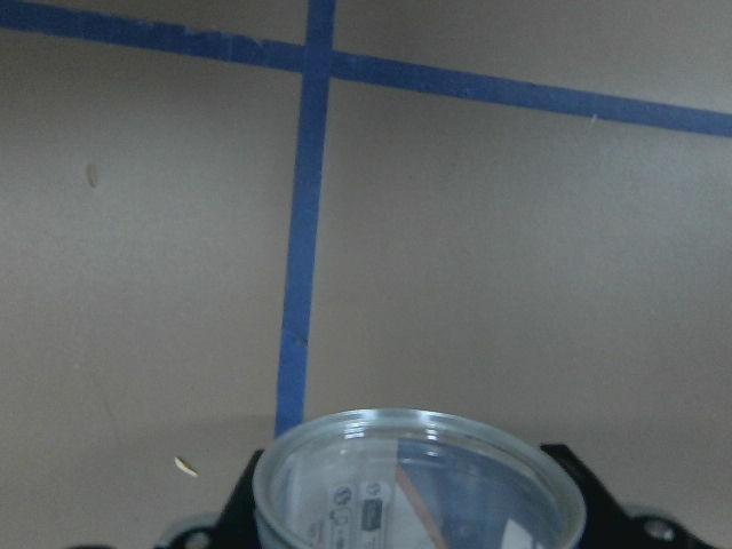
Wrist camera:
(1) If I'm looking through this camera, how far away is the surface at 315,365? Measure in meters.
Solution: 0.201 m
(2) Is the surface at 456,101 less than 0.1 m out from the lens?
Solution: no
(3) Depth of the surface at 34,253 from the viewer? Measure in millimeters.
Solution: 185 mm
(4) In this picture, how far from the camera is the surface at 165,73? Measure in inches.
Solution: 7.5 in
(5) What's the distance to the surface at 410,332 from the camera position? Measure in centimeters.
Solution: 20.7 cm
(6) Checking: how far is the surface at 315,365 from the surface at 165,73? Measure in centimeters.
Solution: 11.9 cm
